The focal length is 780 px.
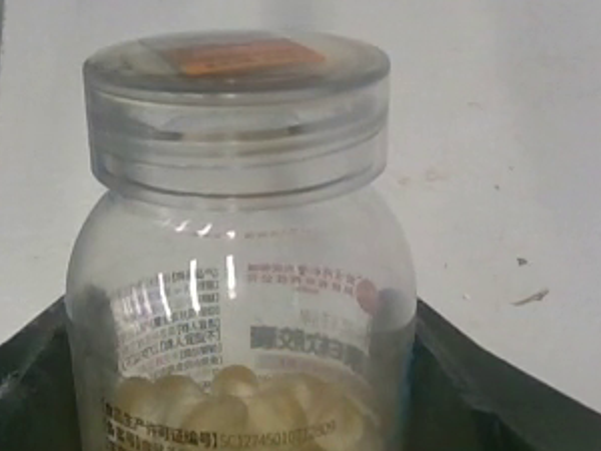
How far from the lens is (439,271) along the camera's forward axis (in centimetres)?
33.3

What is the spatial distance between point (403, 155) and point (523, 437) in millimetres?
281

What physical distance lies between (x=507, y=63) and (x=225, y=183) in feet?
1.03

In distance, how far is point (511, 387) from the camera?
3.84 inches

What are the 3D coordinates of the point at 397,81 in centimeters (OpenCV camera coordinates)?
(4.6, -6.8, 37.2)

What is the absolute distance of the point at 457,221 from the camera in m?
0.34

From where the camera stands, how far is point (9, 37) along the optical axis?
1.266 ft

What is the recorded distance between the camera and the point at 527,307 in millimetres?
326

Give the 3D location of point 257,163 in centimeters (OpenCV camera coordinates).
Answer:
(-0.5, -0.7, 8.8)

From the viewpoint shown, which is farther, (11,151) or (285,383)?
(11,151)

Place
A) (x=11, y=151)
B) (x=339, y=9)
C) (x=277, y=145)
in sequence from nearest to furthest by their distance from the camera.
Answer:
(x=277, y=145) → (x=11, y=151) → (x=339, y=9)

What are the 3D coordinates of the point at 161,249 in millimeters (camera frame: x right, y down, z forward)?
(-17, 3, 93)

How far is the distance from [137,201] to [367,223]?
0.03m

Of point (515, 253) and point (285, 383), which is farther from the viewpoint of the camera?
point (515, 253)

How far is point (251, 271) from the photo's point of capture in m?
0.09

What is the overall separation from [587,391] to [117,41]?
0.27m

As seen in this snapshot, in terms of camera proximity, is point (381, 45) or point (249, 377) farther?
point (381, 45)

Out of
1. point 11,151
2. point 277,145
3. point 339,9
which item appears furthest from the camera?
point 339,9

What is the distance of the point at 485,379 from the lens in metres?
0.10

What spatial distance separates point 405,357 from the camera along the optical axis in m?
0.12

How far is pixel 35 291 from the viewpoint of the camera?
1.088 feet

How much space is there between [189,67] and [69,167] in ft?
0.92
